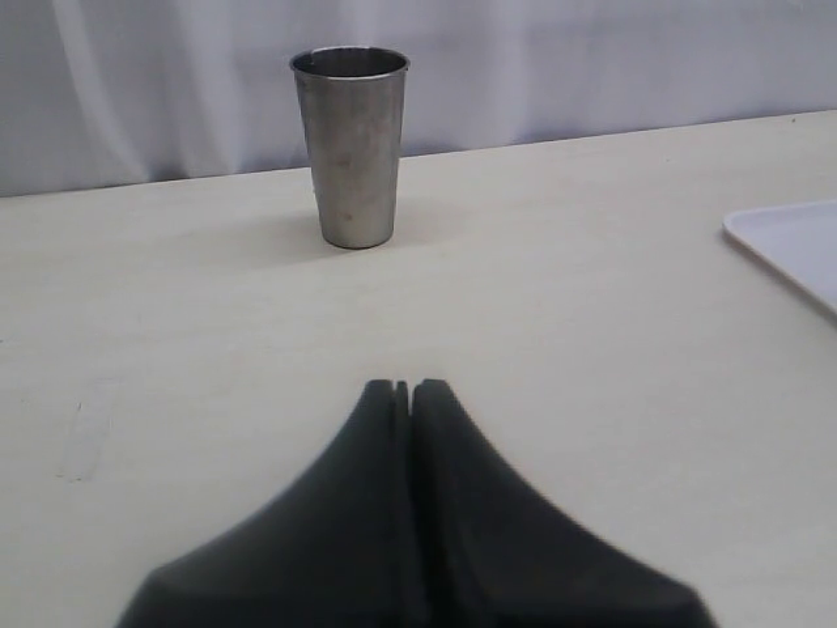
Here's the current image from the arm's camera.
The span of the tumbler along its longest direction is 6.3 inches.
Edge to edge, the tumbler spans 2.8 inches.
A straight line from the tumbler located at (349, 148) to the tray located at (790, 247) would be 14.2 inches long.
